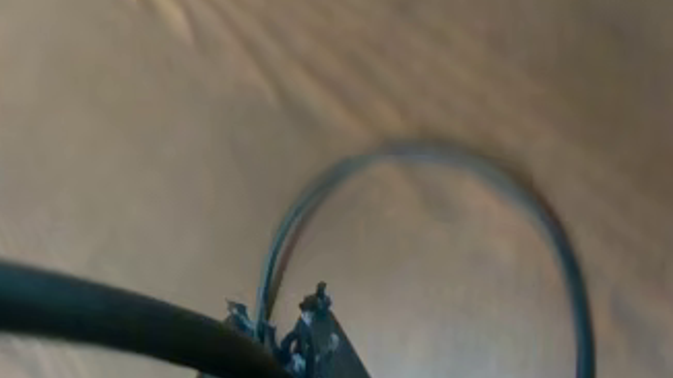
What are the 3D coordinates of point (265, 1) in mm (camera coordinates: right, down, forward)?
(-38, -100, 347)

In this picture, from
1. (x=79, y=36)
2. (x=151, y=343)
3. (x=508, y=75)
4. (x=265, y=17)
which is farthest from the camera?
(x=79, y=36)

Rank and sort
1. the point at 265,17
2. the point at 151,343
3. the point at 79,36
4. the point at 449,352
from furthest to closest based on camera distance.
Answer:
1. the point at 79,36
2. the point at 265,17
3. the point at 449,352
4. the point at 151,343

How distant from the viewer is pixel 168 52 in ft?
1.196

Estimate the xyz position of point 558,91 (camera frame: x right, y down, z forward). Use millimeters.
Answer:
(86, -39, 271)

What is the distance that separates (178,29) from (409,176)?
16.7cm

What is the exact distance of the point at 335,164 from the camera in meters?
0.301

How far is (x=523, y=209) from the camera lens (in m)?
0.263

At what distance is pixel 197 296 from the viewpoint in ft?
1.014

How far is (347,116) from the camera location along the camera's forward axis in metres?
0.306

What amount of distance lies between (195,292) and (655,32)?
22.0 cm

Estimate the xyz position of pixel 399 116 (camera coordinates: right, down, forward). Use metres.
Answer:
(0.027, -0.032, 0.295)

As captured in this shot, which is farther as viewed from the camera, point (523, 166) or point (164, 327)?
point (523, 166)

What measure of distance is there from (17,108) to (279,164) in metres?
0.202

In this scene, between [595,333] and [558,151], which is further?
[558,151]

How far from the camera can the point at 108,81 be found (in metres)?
0.377

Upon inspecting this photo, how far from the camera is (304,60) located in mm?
325

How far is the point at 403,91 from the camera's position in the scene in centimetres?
29.9

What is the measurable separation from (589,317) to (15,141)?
0.329 meters

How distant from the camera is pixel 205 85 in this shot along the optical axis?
34.6cm

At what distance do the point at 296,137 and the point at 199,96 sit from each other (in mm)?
67

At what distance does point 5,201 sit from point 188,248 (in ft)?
0.466

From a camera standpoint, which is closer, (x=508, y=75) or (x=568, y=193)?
(x=568, y=193)
